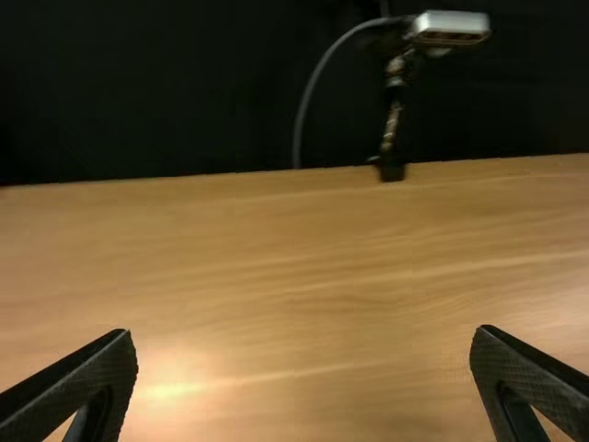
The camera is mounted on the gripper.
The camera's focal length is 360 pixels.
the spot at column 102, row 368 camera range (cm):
6.9
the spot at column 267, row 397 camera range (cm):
37.3
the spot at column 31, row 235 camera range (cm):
50.5
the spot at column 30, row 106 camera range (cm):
57.2
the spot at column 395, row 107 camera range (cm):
57.6
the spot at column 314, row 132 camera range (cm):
69.2
